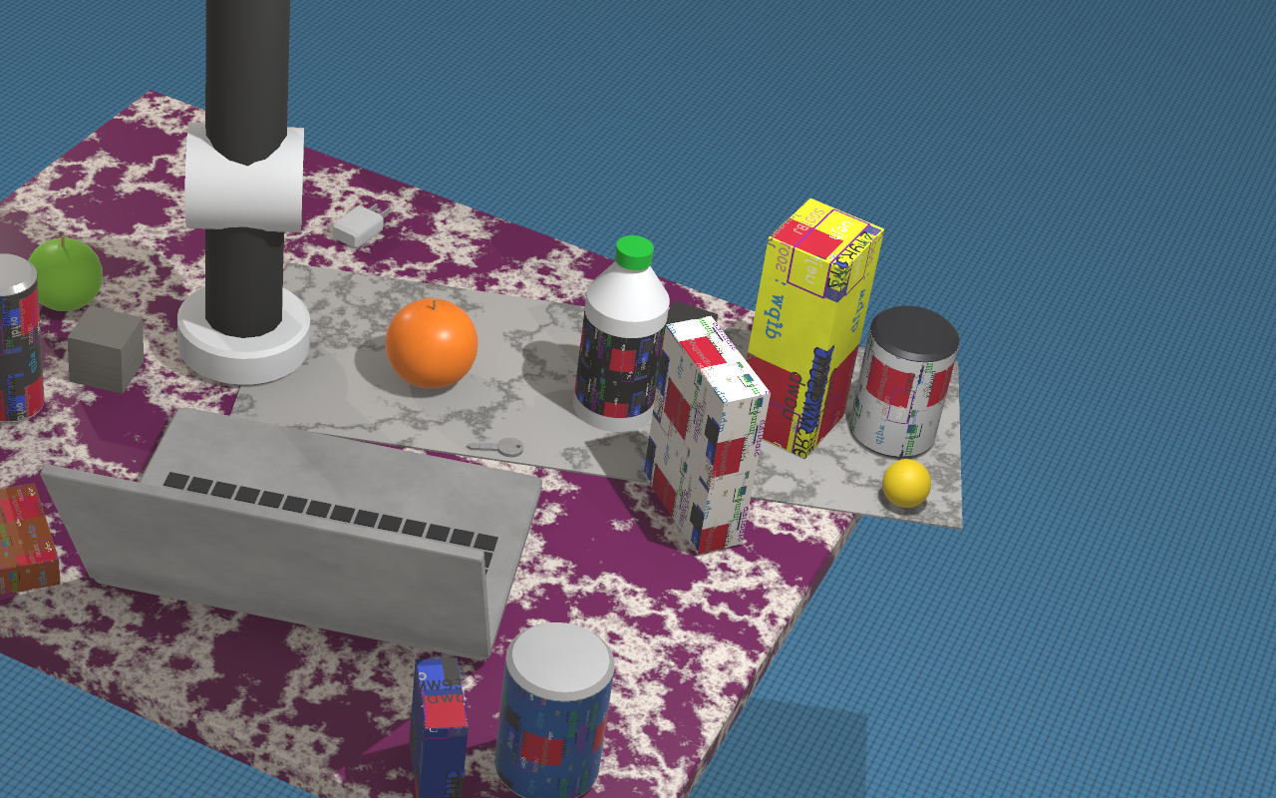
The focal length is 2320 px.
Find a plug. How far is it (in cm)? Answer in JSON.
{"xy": [359, 225], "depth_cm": 209.6}
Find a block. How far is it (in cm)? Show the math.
Pixel: (106, 349)
Opposite edges: (68, 340), (143, 358)
Span in pixels = √((143 - 68)² + (358 - 340)²) = 77 px
True span ≈ 6.4 cm
Distance from the camera = focal length × true span / span in pixels = 2320 × 6.4 / 77 = 192.8 cm
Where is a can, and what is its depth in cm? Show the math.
Pixel: (903, 381)
Opposite edges: (884, 455), (921, 307)
Span in pixels = √((921 - 884)² + (455 - 307)²) = 153 px
True span ≈ 12.7 cm
Distance from the camera = focal length × true span / span in pixels = 2320 × 12.7 / 153 = 192.6 cm
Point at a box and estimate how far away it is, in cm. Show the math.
Pixel: (705, 434)
Opposite edges: (690, 542), (722, 330)
Span in pixels = √((722 - 690)² + (542 - 330)²) = 214 px
True span ≈ 17.2 cm
Distance from the camera = focal length × true span / span in pixels = 2320 × 17.2 / 214 = 186.5 cm
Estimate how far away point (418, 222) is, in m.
2.14
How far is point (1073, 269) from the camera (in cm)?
368.2
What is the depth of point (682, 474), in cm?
182.5
